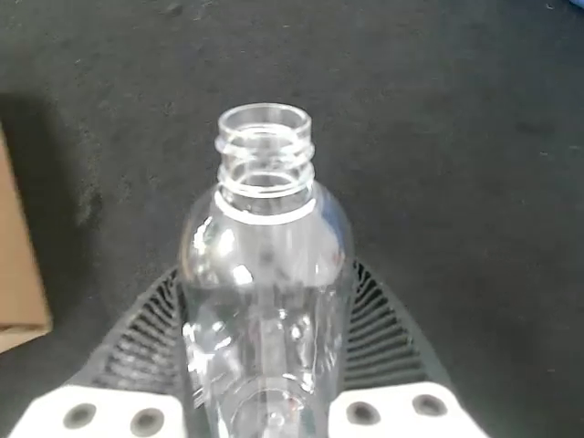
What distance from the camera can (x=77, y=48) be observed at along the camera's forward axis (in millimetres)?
251

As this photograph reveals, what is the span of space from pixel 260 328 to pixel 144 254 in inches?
4.90

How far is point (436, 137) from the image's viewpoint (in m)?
0.206

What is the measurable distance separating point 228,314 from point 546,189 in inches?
6.48

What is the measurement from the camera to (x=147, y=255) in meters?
0.212

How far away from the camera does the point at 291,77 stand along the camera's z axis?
0.225 meters

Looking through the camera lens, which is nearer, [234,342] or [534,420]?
[234,342]

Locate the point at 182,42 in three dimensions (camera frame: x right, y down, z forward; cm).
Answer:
(-6.1, -10.0, 24.1)

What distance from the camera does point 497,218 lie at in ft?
0.634

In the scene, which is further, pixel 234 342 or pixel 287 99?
pixel 287 99

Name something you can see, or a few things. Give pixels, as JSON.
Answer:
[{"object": "clear plastic bottle", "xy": [265, 275]}]

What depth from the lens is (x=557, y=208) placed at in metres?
0.190

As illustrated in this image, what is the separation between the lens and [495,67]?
21.1 centimetres

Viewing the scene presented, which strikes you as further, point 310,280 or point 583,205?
point 583,205

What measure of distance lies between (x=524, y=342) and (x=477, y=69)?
0.437 ft

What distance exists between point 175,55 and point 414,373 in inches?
8.56

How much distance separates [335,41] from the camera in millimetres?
227

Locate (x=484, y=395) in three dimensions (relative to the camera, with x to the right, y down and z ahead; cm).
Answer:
(8.4, 7.7, 17.7)
